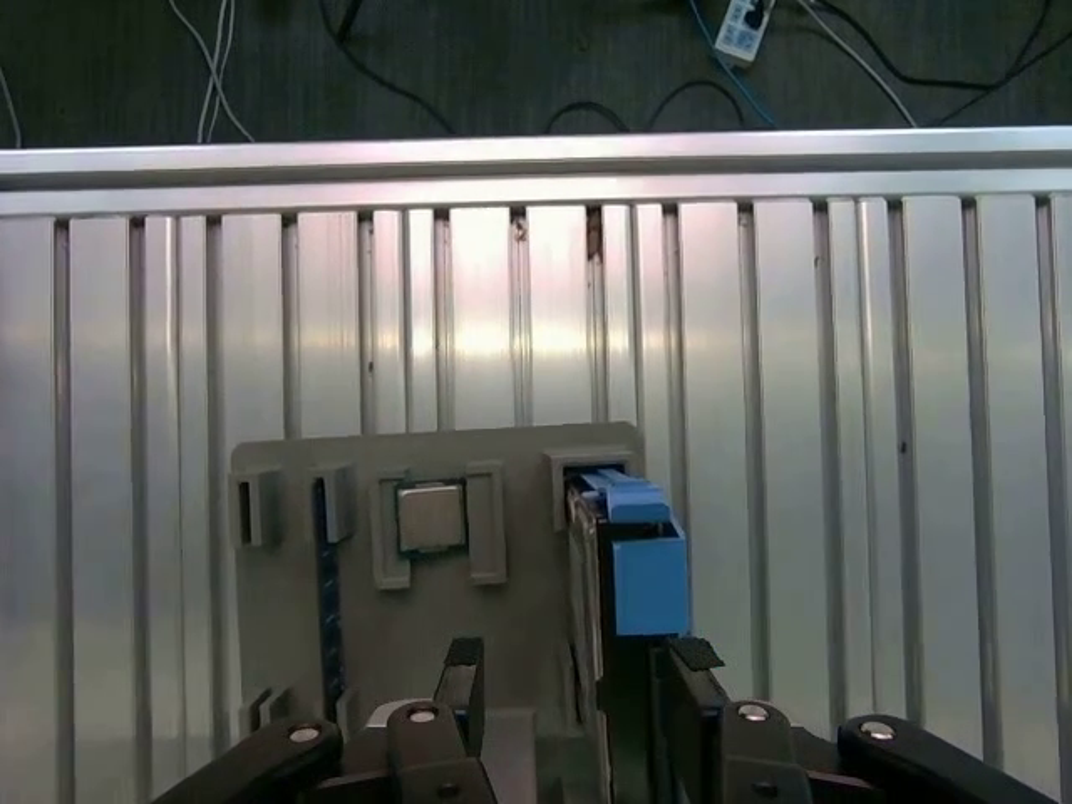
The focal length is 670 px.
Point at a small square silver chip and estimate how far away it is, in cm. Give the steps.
Pixel: (431, 518)
Edges: (429, 485), (433, 552)
Apparent size = √((433 − 429)² + (552 − 485)²) = 67 px
Real size ≈ 3.3 cm
Distance from the camera = focal length × real size ÷ apparent size = 670 × 3.3 ÷ 67 = 33.0 cm
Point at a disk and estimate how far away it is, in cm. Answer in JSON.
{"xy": [632, 561], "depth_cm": 18.3}
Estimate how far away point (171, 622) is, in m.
0.34
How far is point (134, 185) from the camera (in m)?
0.35
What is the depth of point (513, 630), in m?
0.33
